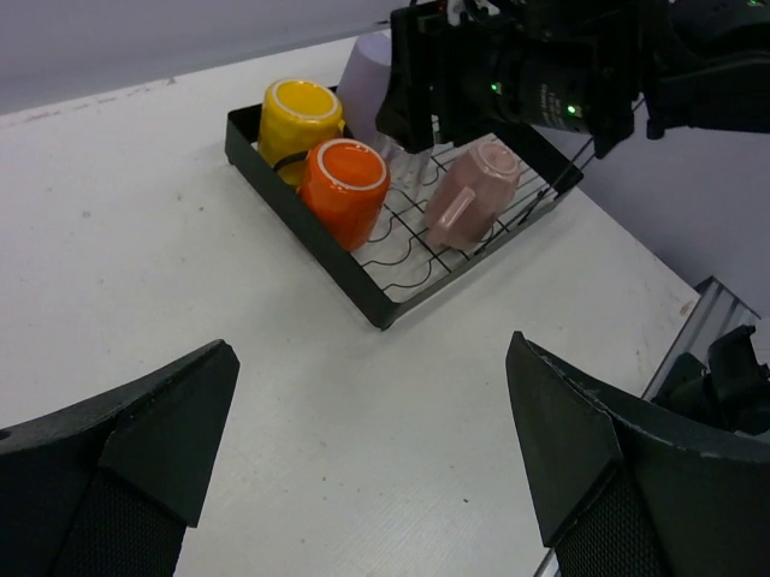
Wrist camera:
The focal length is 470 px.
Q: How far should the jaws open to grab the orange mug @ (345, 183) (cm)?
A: approx. 9.1cm
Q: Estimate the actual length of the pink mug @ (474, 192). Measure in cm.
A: approx. 13.3cm
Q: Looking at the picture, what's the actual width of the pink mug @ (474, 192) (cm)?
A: approx. 7.6cm
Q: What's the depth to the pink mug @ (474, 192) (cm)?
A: approx. 49.9cm
